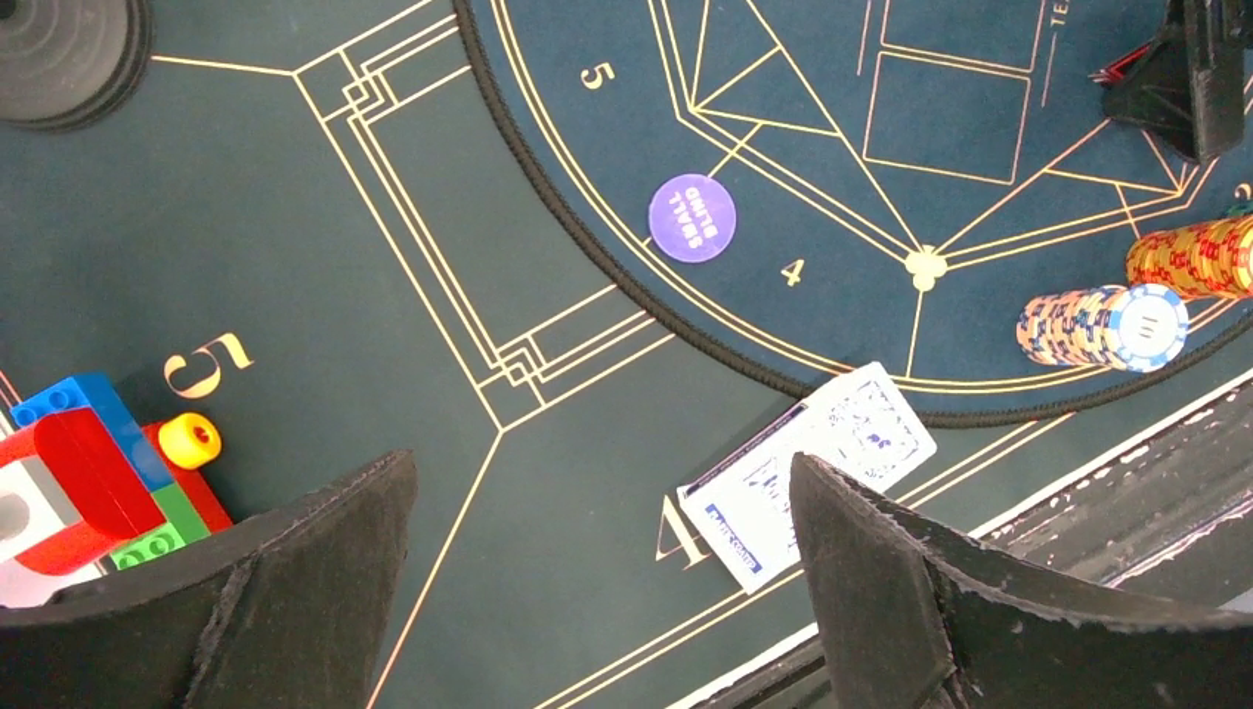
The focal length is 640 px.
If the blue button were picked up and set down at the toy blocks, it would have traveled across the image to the left.
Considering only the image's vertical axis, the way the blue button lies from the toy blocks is up.
